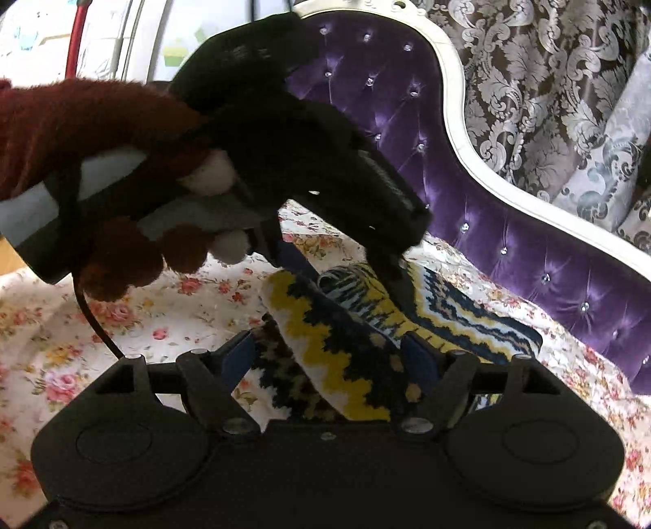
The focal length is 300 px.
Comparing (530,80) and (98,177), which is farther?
(530,80)

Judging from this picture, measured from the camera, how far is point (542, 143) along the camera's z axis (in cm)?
46.6

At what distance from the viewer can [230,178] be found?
0.109 meters

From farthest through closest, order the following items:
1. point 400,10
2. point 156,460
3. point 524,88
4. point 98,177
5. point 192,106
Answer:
1. point 400,10
2. point 524,88
3. point 192,106
4. point 98,177
5. point 156,460

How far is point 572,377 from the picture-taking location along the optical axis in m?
0.291

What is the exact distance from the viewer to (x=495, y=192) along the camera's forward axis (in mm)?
526

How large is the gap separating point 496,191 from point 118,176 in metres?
0.610

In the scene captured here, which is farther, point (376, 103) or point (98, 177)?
point (376, 103)

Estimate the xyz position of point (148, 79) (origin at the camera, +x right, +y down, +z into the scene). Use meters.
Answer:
(-0.450, -0.467, 0.549)

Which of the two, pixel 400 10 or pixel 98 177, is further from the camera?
pixel 400 10

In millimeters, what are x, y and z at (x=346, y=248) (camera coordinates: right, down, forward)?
(23, -26, 398)

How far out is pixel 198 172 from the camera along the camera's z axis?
0.329 ft

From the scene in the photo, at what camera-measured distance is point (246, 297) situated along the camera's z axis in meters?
0.275

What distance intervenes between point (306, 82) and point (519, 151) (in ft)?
1.625

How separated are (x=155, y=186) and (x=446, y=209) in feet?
1.878

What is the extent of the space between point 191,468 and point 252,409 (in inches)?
5.80

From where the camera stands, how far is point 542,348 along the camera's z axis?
334mm

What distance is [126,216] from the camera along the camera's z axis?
0.095 m

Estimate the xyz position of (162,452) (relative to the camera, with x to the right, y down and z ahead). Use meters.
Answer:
(-0.032, 0.035, 0.043)

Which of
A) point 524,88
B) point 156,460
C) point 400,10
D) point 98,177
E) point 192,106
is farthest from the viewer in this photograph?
point 400,10

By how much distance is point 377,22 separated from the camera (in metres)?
0.543

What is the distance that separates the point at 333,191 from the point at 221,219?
0.048 metres

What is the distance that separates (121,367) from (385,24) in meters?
0.792
